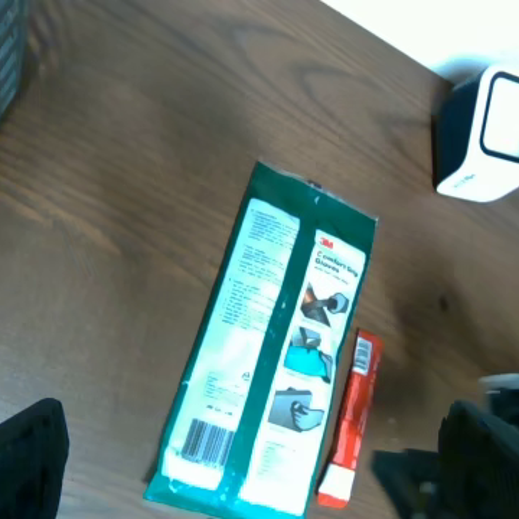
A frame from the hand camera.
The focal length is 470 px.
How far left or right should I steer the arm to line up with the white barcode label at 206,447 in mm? left: 34
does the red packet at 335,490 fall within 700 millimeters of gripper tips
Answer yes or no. Yes
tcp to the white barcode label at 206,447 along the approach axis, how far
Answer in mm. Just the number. 193
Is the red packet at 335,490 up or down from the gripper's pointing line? down
